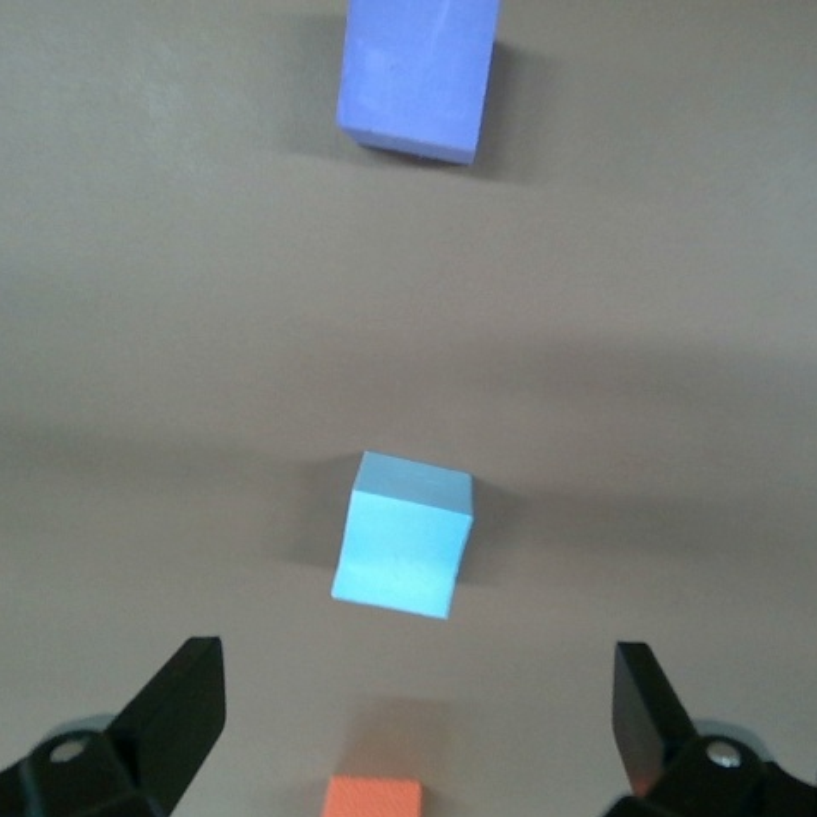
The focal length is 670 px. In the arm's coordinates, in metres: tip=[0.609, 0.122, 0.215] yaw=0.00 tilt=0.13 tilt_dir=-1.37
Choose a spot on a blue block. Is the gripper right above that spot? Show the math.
Blue block: pixel (402, 534)
Where the gripper would land: (436, 426)
Offset right in the image ~ -0.017 m
Offset up in the image ~ -0.041 m
Image right, in the arm's axes = (cos(yaw), sin(yaw)) = (cos(0.00), sin(0.00)) = (1.000, 0.000)
Image up, in the arm's axes = (-sin(yaw), cos(yaw)) = (0.000, 1.000)
Move = offset right * image right + offset up * image up = -0.017 * (1.000, 0.000) + (-0.041) * (0.000, 1.000) = (-0.017, -0.041) m
New position = tip + move = (0.609, 0.122) + (-0.017, -0.041) = (0.592, 0.081) m
Length of the move = sqrt((-0.017)**2 + (-0.041)**2) = 0.044 m
Lined up (within 0.02 m)? 0.044 >= 0.02, so no
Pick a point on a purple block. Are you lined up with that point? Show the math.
Purple block: pixel (416, 76)
Where the gripper would land: (436, 426)
Offset right in the image ~ -0.003 m
Offset up in the image ~ 0.168 m
Image right, in the arm's axes = (cos(yaw), sin(yaw)) = (cos(0.00), sin(0.00)) = (1.000, 0.000)
Image up, in the arm's axes = (-sin(yaw), cos(yaw)) = (0.000, 1.000)
Move = offset right * image right + offset up * image up = -0.003 * (1.000, 0.000) + 0.168 * (0.000, 1.000) = (-0.003, 0.168) m
New position = tip + move = (0.609, 0.122) + (-0.003, 0.168) = (0.606, 0.290) m
Length of the move = sqrt((-0.003)**2 + 0.168**2) = 0.168 m
Lined up (within 0.02 m)? 0.168 >= 0.02, so no
